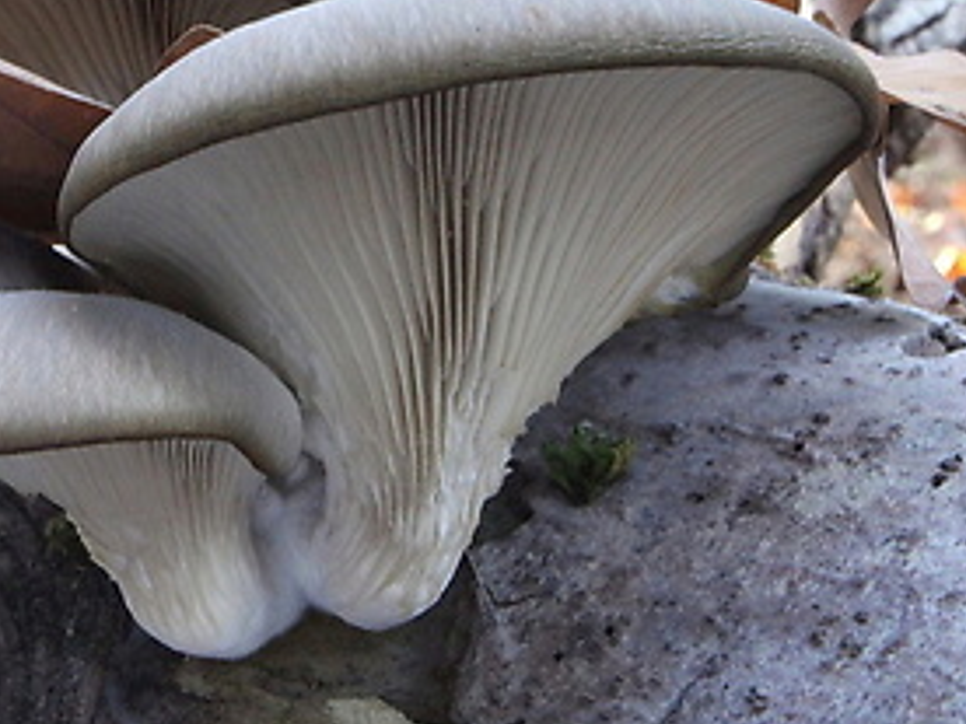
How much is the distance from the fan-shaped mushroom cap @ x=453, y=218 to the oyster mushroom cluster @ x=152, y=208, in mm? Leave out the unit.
36
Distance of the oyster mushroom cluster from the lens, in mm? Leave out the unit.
292
